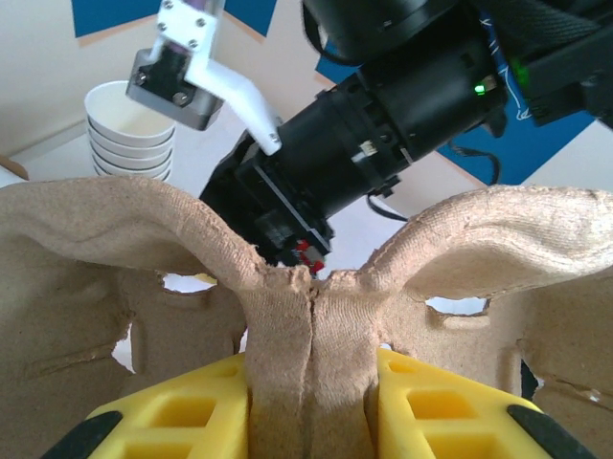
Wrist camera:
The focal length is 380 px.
Estimate the distance from the camera to the surface at 134,145. [m] Number only.
Answer: 0.375
Tell me which of the surface at 181,327 and the surface at 143,407 sits nearer to the lens.
Answer: surface at 143,407
how far away is the surface at 143,407 from the surface at 570,103
[m] Number only.
Answer: 0.173
Calculate the distance from the surface at 56,270 to the surface at 134,145. [m] Number only.
Answer: 0.312
Guess how far the surface at 209,399 is from the lens. [m] Number only.
Answer: 0.069
How far into the scene is the surface at 184,329, counting from the camera? [m] Number only.
Answer: 0.106
Could you check if the surface at 570,103 is closer to the camera than 0.1 m? (Y/N)
Answer: N
